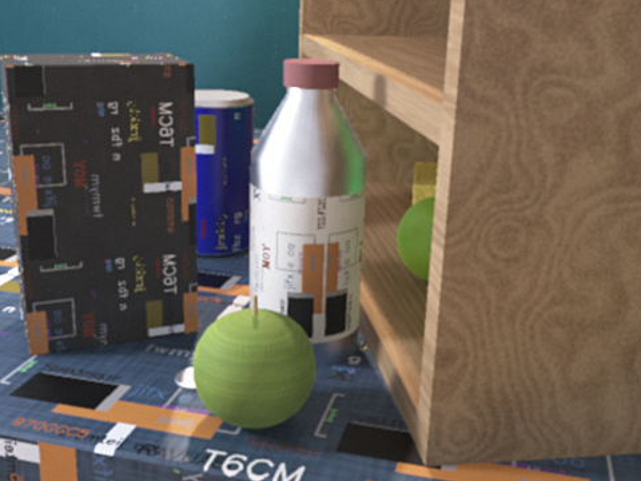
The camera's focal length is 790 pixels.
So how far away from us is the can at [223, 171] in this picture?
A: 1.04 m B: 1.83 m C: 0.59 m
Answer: C
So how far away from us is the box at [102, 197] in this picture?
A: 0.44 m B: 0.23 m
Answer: A
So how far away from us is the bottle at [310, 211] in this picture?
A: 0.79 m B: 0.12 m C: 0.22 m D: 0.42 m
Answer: D
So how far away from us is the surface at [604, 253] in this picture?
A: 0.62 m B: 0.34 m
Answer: B
